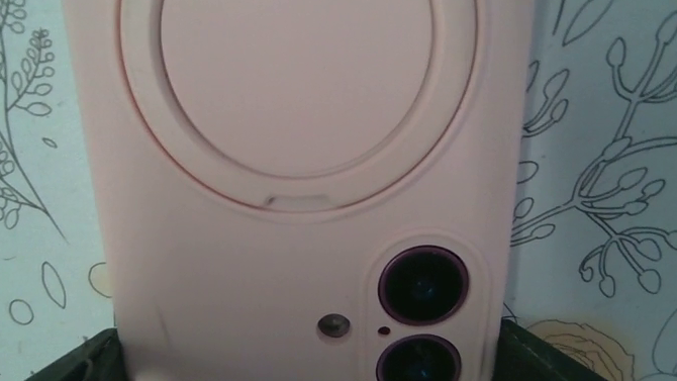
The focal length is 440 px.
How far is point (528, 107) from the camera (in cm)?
8.1
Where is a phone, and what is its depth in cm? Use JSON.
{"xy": [301, 75], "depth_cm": 7.1}
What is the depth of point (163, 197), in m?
0.077
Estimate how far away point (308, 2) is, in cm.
6.8
